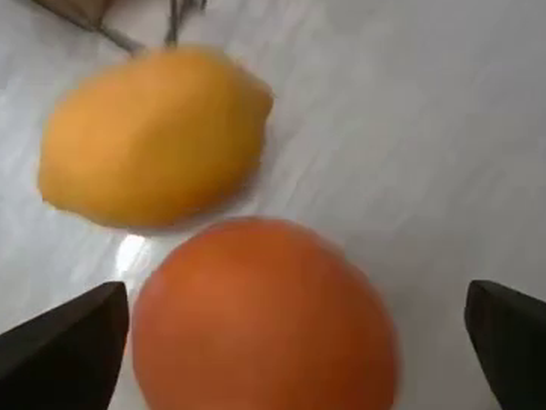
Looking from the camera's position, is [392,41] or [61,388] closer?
[61,388]

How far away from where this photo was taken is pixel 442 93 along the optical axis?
20.2cm

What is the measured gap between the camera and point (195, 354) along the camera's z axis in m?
0.123

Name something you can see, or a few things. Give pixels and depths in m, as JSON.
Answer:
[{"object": "yellow lemon", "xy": [155, 132], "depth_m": 0.140}, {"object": "orange round fruit", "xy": [263, 344], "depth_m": 0.119}]

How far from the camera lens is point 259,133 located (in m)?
0.161

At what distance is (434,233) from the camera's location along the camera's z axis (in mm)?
193

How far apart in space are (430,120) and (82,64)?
140 mm

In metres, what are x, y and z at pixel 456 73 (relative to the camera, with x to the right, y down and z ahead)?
(0.074, -0.053, 0.204)

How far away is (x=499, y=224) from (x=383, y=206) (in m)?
0.047

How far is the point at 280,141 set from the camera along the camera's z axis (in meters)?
0.194

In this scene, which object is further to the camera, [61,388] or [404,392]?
[404,392]

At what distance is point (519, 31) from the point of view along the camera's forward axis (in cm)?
20.9

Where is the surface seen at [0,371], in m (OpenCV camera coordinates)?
(-0.037, 0.023, 0.064)

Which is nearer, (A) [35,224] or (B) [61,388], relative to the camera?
(B) [61,388]

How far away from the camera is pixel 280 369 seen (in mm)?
117

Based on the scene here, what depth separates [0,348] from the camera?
7.2 centimetres

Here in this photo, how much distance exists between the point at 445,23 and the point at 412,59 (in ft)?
0.071

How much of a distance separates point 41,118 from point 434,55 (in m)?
0.159
